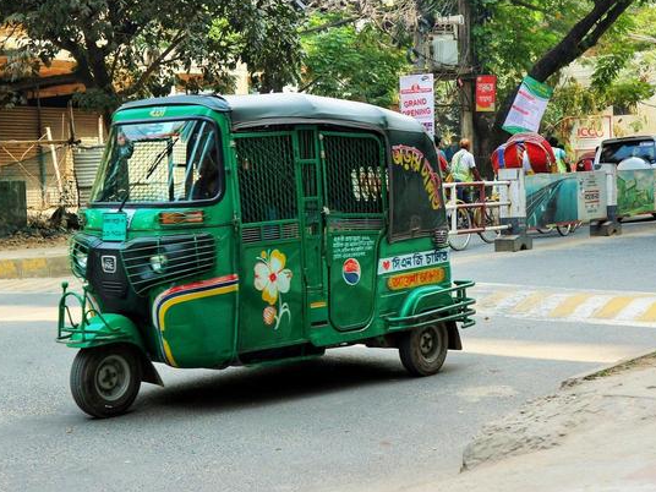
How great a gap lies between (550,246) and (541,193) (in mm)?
1496

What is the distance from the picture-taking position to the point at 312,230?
26.6 feet

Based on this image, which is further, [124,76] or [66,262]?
[124,76]

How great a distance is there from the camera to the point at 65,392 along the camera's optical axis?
27.4 ft

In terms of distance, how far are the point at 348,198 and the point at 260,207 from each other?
0.86m

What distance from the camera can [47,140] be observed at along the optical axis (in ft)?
90.1

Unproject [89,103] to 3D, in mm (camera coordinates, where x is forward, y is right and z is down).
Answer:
(21907, -4699, -2815)

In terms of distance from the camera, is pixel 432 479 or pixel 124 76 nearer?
pixel 432 479

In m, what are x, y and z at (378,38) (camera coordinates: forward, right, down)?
(31.43, 1.43, -5.84)

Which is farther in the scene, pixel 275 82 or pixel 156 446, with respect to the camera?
pixel 275 82

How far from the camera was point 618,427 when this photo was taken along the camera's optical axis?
5.89 meters

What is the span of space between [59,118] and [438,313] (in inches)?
911

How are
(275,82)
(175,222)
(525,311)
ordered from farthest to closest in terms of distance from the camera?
(275,82) > (525,311) > (175,222)

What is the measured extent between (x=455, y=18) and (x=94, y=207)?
19.5 metres

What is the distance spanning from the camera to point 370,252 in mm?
8535

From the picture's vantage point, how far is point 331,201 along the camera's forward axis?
8234mm

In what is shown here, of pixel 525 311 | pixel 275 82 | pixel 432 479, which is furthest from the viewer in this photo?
pixel 275 82

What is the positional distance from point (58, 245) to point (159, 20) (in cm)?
476

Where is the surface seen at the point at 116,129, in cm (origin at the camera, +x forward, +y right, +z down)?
(799, -152, -84)

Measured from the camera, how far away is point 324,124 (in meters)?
8.19

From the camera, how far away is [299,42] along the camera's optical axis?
905 inches

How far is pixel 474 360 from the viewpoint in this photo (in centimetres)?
955

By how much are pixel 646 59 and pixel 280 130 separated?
40404 mm
